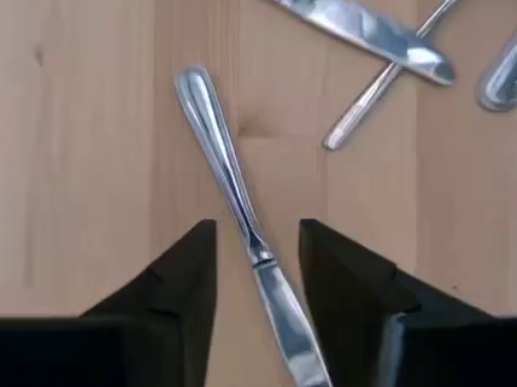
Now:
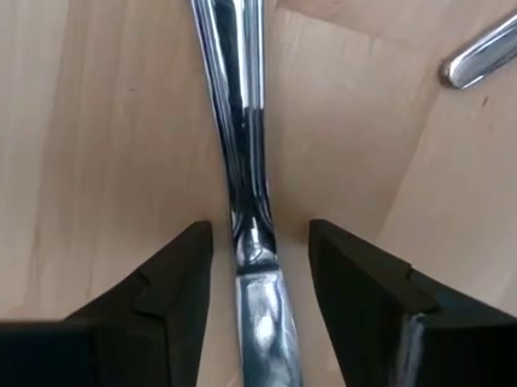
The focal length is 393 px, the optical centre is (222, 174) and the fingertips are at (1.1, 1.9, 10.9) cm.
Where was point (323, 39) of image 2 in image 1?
[263, 145]
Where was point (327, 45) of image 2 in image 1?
[265, 147]
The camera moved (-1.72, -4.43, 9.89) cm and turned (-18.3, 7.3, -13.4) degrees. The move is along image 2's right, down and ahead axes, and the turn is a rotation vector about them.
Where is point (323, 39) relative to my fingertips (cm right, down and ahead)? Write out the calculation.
In image 1: (263, 145)
Lens distortion: small
Corrected for the turn = (263, 145) rotated by (18.3, -7.3, 13.4) degrees = (235, 18)
Shift in x = 235 - 323 = -88 px
Pixels from centre = 235 - 222 = 13 px
Depth = (focal length · move right - pixels from centre · move ahead) / shift = (393 · (-1.72) - 13 · 9.89) / (-88) = (-675.96 - 128.57) / (-88) = -804.53 / (-88) = 9.1 cm
Right of the camera = (x - centre x) · depth / focal length = (323 - 222) · 9.1 / 393 = 2.3 cm
Down from the camera = (y - centre y) · depth / focal length = (39 - 174) · 9.1 / 393 = -3.1 cm
From the fingertips = (right, down, depth) - fingertips = (2.3, -3.1, 9.1) - (1.1, 1.9, 10.9) = (1.2, -5.0, -1.8) cm
Would closing now pinch that exact spot? no
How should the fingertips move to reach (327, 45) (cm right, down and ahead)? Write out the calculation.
In image 1: (265, 147)
Lens distortion: small
Corrected for the turn = (265, 147) rotated by (18.3, -7.3, 13.4) degrees = (237, 21)
Shift in x = 237 - 327 = -90 px
Pixels from centre = 237 - 222 = 15 px
Depth = (focal length · move right - pixels from centre · move ahead) / shift = (393 · (-1.72) - 15 · 9.89) / (-90) = (-675.96 - 148.35) / (-90) = -824.31 / (-90) = 9.2 cm
Right of the camera = (x - centre x) · depth / focal length = (327 - 222) · 9.2 / 393 = 2.5 cm
Down from the camera = (y - centre y) · depth / focal length = (45 - 174) · 9.2 / 393 = -3.0 cm
From the fingertips = (right, down, depth) - fingertips = (2.5, -3.0, 9.2) - (1.1, 1.9, 10.9) = (1.4, -4.9, -1.7) cm
Would closing now pinch that exact spot? no
